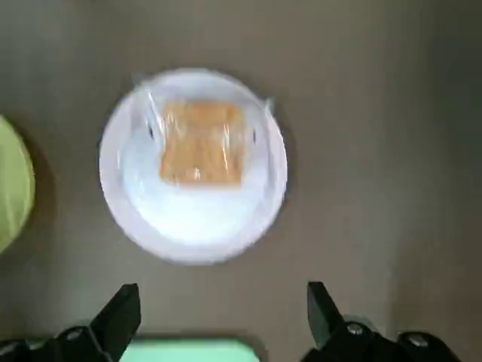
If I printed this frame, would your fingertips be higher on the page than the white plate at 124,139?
No
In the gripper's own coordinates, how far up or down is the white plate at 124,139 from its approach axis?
Up by 3.2 inches
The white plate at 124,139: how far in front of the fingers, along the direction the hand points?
6.0 inches
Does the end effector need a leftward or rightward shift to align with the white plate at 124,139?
Left
